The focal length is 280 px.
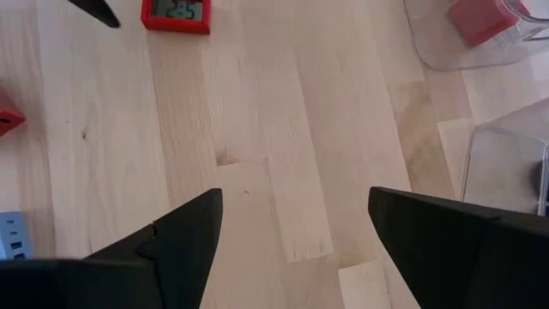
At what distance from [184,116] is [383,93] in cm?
20.6

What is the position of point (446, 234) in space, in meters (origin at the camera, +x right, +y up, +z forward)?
(0.042, -0.020, 0.067)

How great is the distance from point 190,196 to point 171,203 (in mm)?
18

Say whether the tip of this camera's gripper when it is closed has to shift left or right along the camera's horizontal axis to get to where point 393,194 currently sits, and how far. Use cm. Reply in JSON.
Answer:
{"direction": "right", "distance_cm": 2.8}

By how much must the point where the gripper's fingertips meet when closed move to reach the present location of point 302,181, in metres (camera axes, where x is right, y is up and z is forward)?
(0.017, -0.008, 0.159)

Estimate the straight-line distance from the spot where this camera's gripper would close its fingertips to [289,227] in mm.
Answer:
159

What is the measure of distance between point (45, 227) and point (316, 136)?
25.3 cm

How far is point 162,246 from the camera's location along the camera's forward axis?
0.062 metres

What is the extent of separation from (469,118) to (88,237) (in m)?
0.397

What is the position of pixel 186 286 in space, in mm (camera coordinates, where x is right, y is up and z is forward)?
(-23, -35, 73)

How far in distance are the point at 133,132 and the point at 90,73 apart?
69mm

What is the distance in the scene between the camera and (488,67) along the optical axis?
31.8cm

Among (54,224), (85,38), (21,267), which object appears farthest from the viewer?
(85,38)

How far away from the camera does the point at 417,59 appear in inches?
12.06

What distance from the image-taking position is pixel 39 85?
24.8 centimetres

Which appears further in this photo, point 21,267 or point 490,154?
point 490,154

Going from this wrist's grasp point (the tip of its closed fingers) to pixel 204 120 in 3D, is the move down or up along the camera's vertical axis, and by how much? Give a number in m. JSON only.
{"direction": "up", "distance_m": 0.050}

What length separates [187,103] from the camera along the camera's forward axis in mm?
264

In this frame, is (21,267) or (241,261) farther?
(241,261)

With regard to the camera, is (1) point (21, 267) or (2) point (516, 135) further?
(2) point (516, 135)

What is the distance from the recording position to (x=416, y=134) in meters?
0.293

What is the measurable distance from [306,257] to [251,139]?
12.2 cm

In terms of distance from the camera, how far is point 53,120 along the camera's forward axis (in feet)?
0.804

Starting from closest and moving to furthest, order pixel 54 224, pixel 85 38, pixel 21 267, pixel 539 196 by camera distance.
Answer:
pixel 21 267
pixel 54 224
pixel 85 38
pixel 539 196

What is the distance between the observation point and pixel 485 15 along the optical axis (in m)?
0.287

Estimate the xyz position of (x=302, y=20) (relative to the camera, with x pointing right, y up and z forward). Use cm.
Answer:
(3.1, 14.2, 29.4)

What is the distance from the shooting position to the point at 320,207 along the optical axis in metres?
0.267
